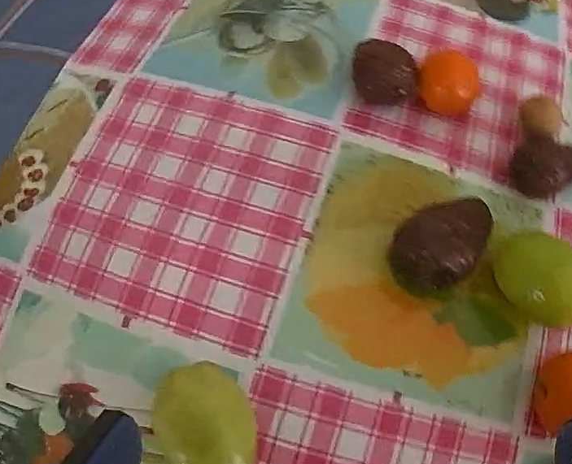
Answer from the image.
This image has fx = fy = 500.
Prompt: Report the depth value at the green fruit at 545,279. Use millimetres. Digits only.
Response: 188

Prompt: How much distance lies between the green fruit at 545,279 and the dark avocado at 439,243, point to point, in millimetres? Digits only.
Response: 49

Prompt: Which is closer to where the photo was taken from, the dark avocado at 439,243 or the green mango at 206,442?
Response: green mango

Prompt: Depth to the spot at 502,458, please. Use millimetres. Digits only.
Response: 186

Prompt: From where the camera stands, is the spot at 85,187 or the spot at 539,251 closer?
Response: spot at 539,251

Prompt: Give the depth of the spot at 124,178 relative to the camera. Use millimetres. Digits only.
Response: 239

